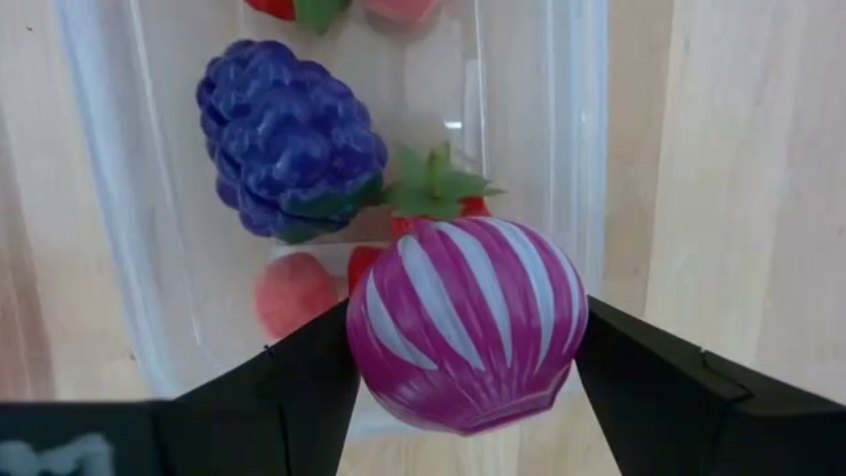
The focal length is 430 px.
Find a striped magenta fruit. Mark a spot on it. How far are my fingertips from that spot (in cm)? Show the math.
Where the fingertips would meet: at (466, 312), depth: about 10.9 cm
Striped magenta fruit: at (468, 311), depth: about 7.4 cm
Forward = object depth - fingertip depth = 7.4 - 10.9 = -3.5 cm
Right of the fingertips: about -0.3 cm
Down from the fingertips: about -0.6 cm
Straight-line distance = sqrt(forward^2 + right^2 + down^2) = sqrt((-3.5)^2 + (-0.3)^2 + (-0.6)^2) = 3.6 cm
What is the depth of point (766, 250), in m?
0.167
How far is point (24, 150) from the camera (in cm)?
15.3
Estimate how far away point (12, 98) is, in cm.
15.0
